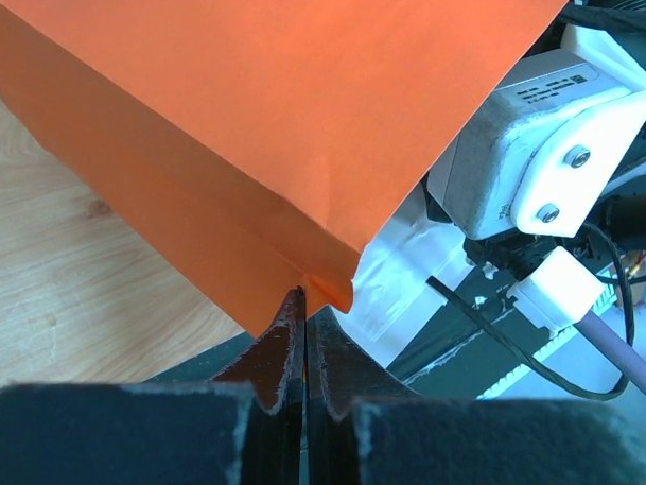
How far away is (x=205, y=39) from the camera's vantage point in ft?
0.38

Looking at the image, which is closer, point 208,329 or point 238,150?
point 238,150

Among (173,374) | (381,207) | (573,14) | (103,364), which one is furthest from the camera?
(173,374)

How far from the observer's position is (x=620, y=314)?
0.54 meters

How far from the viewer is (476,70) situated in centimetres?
10.0

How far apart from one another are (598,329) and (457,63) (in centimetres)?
9.0

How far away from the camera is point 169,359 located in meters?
0.31

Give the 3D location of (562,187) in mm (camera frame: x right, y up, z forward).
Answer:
(61, 14, 118)

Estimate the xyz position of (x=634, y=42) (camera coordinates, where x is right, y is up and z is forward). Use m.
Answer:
(0.106, 0.068, 0.158)

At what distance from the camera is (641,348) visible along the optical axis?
0.55m

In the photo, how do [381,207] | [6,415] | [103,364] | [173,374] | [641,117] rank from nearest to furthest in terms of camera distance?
[6,415]
[381,207]
[641,117]
[103,364]
[173,374]

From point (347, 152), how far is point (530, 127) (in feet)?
0.14

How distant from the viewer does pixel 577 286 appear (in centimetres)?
13.4

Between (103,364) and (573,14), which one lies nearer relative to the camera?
(573,14)

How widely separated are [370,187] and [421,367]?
1.106 feet

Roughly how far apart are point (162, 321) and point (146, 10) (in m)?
0.23

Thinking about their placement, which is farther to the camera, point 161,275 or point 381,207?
point 161,275

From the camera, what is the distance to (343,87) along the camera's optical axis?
4.05 inches

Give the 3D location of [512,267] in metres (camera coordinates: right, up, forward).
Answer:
(0.056, -0.008, 0.137)

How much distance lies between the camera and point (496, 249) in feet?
0.45

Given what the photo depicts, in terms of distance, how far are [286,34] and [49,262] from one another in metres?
0.24

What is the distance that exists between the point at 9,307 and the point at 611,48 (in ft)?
1.03

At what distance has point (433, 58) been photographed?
0.10m
